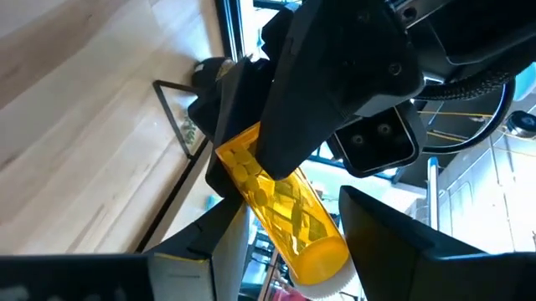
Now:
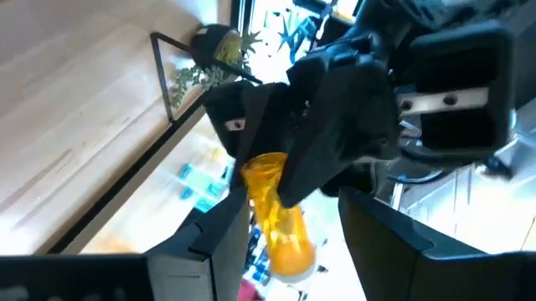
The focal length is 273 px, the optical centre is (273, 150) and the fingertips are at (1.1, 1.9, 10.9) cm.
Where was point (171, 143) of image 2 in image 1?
[192, 177]
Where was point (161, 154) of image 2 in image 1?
[184, 190]
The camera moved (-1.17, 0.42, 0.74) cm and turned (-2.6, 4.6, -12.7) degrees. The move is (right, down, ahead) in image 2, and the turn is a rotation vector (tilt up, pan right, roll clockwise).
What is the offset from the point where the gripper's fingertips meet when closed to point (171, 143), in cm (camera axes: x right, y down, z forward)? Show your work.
Same point in image 1: (192, 177)
Lens distortion: small
Corrected for the turn = (192, 177) rotated by (2.6, -4.6, 12.7) degrees = (165, 144)
Shift in x = 165 − 171 = -6 px, too small to triangulate
Estimated depth ≈ 29.2 cm
Right of the camera = (x − centre x) × depth ÷ focal length = (171 − 273) × 29.2 ÷ 273 = -10.9 cm
Down from the camera = (y − centre y) × depth ÷ focal length = (143 − 150) × 29.2 ÷ 273 = -0.7 cm
From the fingertips = (right, down, depth) − fingertips = (-10.9, -0.7, 29.2) − (1.1, 1.9, 10.9) = (-12.0, -2.6, 18.3) cm
Between the fingers? no
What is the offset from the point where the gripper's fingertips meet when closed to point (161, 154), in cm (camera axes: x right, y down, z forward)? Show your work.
Same point in image 1: (184, 190)
Lens distortion: small
Corrected for the turn = (184, 190) rotated by (2.6, -4.6, 12.7) degrees = (154, 155)
Shift in x = 154 − 161 = -7 px, too small to triangulate
Estimated depth ≈ 28.3 cm
Right of the camera ≈ -11.8 cm
Down from the camera ≈ 0.4 cm
From the fingertips = (right, down, depth) − fingertips = (-11.8, 0.4, 28.3) − (1.1, 1.9, 10.9) = (-12.9, -1.5, 17.4) cm
Between the fingers? no
